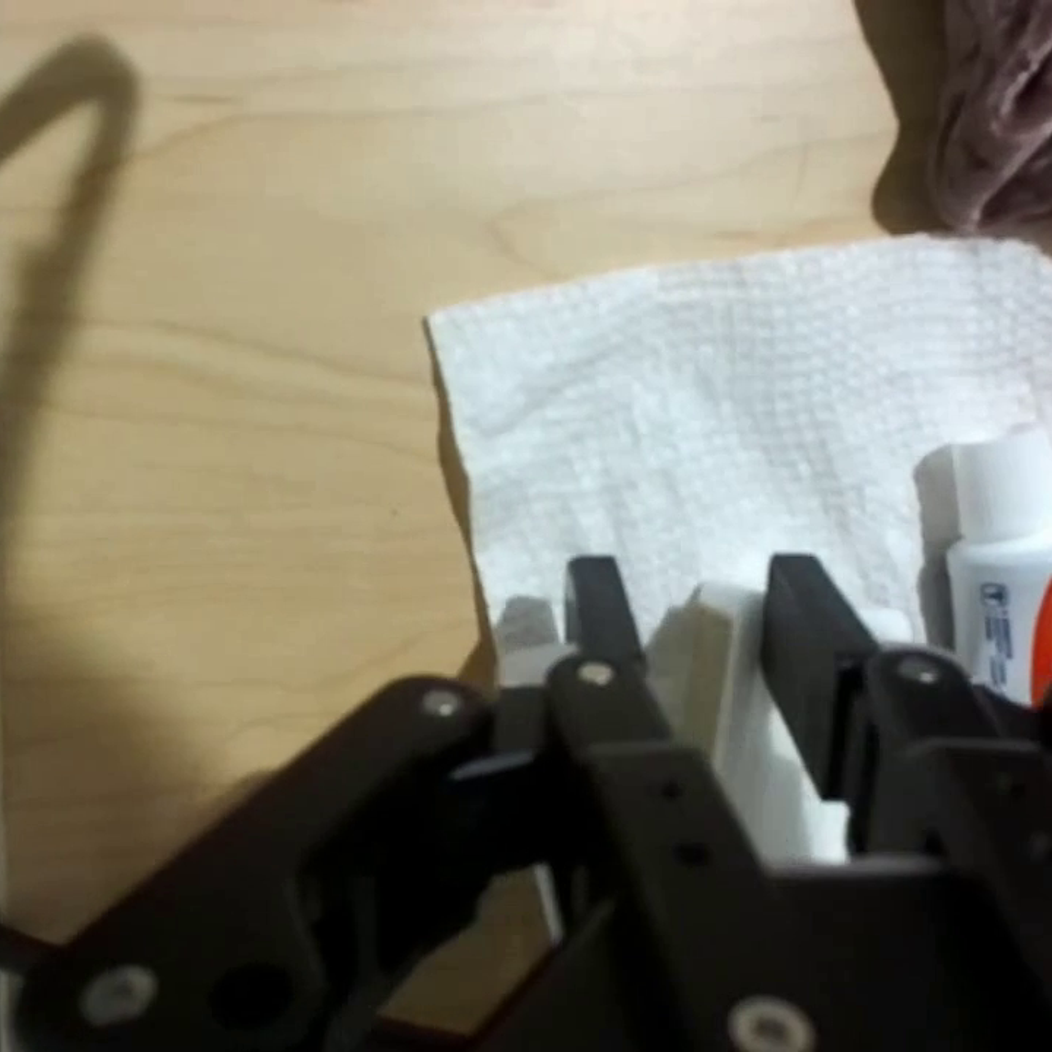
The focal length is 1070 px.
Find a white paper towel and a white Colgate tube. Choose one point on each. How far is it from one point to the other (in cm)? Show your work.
White paper towel: pixel (710, 406), depth ≈ 18.9 cm
White Colgate tube: pixel (1041, 618), depth ≈ 17.6 cm
Difference in the image plane ≈ 6.3 cm
Depth difference = 18.9 - 17.6 = 1.3 cm
Straight-line distance = √(difference in the image plane² + depth difference²) = √(6.3² + 1.3²) = 6.4 cm
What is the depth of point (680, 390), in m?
0.19
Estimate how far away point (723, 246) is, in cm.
18.9
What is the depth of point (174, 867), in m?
0.09
